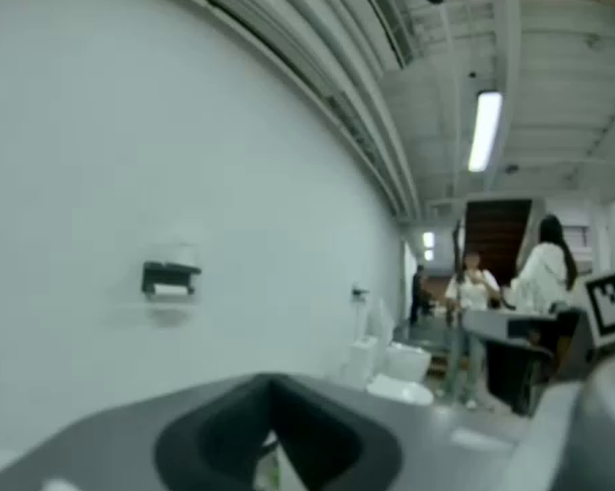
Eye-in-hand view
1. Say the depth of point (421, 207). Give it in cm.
Roughly 377 centimetres.
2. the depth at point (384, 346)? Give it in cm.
Roughly 209 centimetres.
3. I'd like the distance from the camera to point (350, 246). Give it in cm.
Roughly 189 centimetres.
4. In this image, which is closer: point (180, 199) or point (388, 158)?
Point (180, 199).
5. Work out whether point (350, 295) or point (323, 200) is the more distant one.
Point (350, 295).
